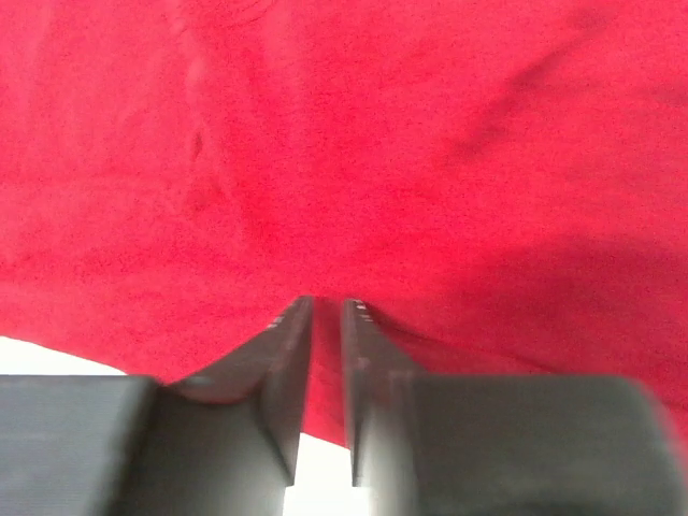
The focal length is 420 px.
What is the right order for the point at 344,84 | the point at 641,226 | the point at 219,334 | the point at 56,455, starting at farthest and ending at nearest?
the point at 219,334 > the point at 344,84 > the point at 641,226 > the point at 56,455

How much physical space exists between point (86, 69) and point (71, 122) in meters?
0.03

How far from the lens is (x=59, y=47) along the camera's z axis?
18.1 cm

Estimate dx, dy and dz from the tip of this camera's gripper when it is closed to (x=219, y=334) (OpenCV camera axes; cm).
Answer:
(-4.6, 1.3, 2.6)

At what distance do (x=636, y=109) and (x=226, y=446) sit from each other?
12.3 cm

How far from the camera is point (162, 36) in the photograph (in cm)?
15.9

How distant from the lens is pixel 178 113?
0.536 ft

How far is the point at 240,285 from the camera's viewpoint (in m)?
0.17

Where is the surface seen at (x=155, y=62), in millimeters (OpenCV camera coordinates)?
(-74, -79, 164)

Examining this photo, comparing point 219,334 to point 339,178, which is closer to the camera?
point 339,178

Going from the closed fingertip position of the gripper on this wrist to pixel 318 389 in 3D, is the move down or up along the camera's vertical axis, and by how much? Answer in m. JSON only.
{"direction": "down", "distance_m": 0.033}

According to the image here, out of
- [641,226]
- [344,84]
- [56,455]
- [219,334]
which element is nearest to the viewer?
[56,455]

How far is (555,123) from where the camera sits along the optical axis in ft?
0.38

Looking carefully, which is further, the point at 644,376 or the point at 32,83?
the point at 32,83

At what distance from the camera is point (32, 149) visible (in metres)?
0.20

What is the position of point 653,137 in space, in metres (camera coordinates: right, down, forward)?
(0.079, -0.032, 0.106)

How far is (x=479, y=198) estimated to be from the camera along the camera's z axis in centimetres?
12.7

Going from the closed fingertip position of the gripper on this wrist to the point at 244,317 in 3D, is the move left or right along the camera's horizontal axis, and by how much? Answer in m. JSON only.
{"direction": "left", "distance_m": 0.034}

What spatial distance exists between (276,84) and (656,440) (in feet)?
0.47

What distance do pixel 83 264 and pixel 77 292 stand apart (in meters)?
0.01

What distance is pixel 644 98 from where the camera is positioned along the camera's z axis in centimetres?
10.6

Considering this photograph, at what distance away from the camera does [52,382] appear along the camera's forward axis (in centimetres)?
3.5

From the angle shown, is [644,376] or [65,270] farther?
[65,270]

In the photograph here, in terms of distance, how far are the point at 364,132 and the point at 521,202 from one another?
0.176ft

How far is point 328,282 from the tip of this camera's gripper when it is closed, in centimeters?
1.1

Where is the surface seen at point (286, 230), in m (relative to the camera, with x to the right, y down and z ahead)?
(-0.021, -0.012, 0.153)

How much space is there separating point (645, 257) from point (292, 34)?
12.6 cm
